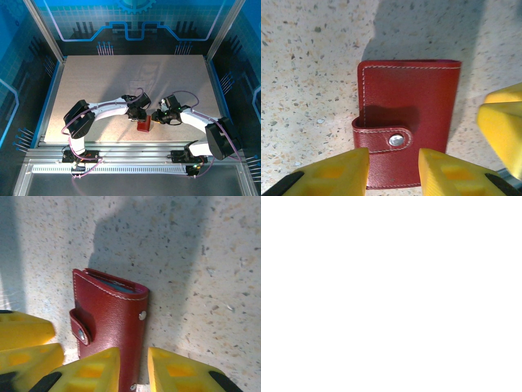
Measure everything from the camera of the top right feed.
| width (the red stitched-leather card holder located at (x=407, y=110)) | 2.9 inches |
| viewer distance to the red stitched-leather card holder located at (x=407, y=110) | 4.3 inches |
